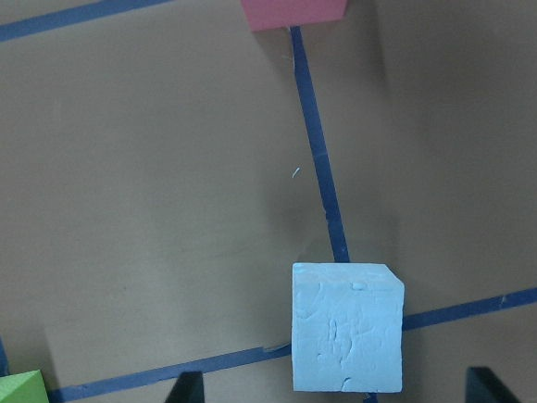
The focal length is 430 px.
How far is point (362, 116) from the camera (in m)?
0.27
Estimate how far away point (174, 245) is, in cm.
28.0
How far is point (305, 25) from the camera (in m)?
0.27
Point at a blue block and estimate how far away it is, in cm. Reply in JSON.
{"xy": [346, 305], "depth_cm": 22.5}
